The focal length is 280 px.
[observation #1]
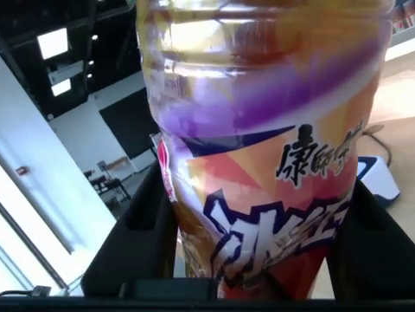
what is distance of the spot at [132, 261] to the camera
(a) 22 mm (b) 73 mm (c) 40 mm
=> b
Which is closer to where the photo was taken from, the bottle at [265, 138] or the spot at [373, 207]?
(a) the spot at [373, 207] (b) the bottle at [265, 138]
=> b
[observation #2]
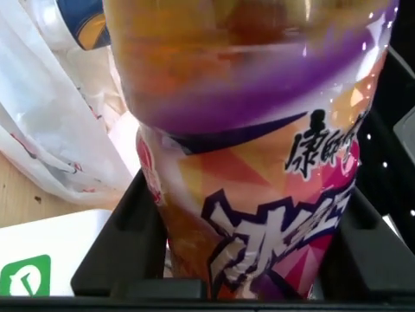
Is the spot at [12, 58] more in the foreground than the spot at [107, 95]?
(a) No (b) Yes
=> b
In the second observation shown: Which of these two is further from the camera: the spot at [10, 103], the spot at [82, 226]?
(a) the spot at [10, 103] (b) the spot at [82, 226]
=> a
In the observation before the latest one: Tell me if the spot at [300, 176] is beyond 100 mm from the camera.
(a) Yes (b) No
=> b
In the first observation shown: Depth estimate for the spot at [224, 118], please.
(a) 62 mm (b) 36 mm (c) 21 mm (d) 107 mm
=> a
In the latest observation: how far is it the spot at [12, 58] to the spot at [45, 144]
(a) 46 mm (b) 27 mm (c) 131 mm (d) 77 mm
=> a
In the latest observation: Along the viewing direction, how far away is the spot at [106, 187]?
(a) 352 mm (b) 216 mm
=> b
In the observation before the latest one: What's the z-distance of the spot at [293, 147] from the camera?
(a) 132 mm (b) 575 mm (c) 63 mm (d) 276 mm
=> c
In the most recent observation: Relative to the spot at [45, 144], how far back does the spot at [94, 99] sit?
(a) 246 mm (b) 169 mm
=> b
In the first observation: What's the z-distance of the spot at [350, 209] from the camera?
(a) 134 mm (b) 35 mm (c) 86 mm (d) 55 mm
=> c
